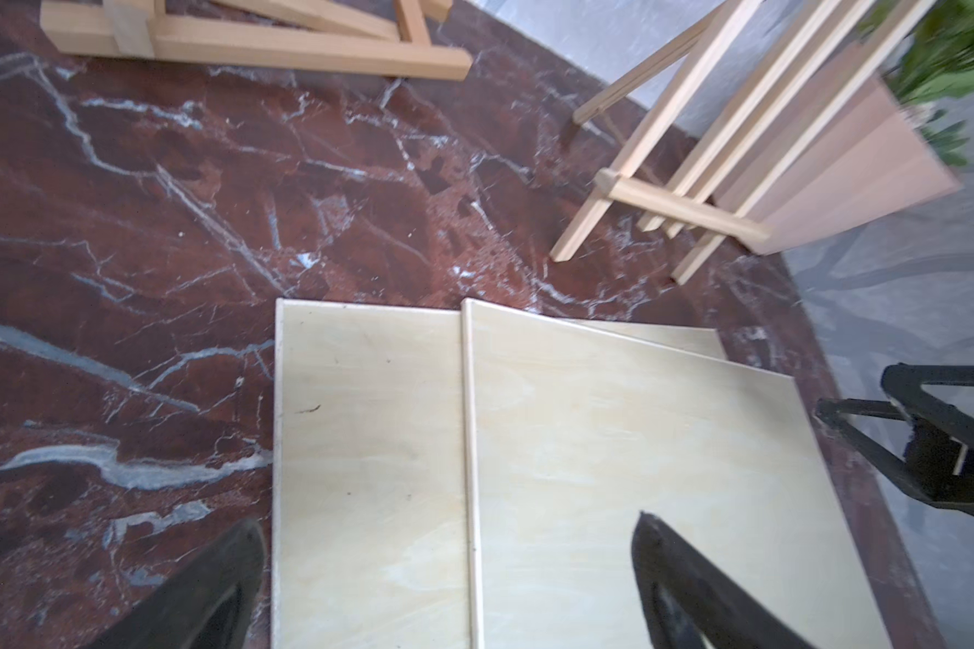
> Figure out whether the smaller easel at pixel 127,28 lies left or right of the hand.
Left.
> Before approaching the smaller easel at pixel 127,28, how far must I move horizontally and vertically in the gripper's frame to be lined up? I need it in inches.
6.5in to the left, 5.2in up.
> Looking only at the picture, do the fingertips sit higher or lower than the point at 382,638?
Higher.
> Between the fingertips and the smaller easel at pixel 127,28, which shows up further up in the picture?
The smaller easel at pixel 127,28.
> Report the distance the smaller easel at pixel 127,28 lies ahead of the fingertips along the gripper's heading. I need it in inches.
6.9in.
